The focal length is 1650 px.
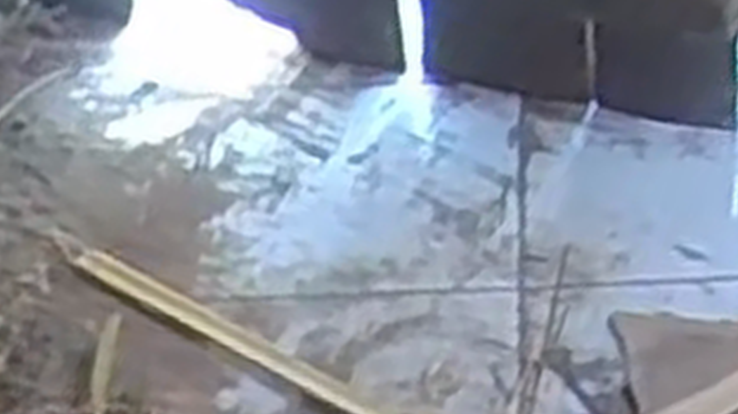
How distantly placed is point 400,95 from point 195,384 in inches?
16.95

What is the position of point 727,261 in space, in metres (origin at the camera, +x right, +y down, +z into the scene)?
(0.326, 0.050, 1.483)

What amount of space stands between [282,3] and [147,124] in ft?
0.61

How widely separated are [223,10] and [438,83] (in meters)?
0.25

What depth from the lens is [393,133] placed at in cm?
167.2

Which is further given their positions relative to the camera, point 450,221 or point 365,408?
point 450,221

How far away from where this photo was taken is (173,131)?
1.71 metres

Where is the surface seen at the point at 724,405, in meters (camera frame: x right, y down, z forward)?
(0.289, 0.162, 1.326)

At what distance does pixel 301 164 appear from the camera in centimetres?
165.4

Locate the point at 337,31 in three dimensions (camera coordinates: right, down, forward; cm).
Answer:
(-3.3, -18.4, 174.3)

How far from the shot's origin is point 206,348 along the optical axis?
146.1cm

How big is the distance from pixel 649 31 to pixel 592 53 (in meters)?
0.06

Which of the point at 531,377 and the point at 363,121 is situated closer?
the point at 531,377

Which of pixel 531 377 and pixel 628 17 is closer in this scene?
pixel 531 377

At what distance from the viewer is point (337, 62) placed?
1.78 m

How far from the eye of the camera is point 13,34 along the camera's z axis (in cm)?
188.4

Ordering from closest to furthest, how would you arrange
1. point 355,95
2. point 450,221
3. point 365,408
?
point 365,408 < point 450,221 < point 355,95

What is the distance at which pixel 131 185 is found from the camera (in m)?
1.64

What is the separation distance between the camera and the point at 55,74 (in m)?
1.83

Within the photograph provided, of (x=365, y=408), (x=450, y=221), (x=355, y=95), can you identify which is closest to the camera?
(x=365, y=408)

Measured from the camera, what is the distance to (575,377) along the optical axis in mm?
1405

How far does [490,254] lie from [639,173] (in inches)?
7.24

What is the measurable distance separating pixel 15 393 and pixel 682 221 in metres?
0.61
